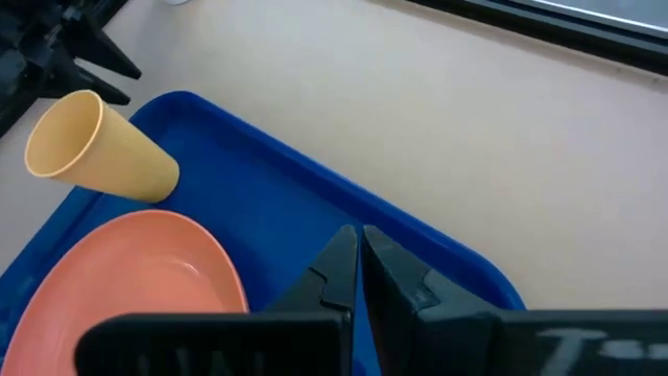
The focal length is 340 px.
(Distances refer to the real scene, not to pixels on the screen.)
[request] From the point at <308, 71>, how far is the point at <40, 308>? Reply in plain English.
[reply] The distance separating the point at <308, 71> and the point at <40, 308> is roughly 34.8 cm.
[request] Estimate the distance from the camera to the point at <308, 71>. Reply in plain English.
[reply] The camera is separated from the point at <308, 71> by 36.2 cm.
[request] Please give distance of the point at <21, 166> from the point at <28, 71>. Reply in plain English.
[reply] The direct distance between the point at <21, 166> and the point at <28, 71> works out to 22.8 cm.
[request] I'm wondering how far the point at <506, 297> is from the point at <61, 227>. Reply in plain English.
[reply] The straight-line distance between the point at <61, 227> and the point at <506, 297> is 44.8 cm.
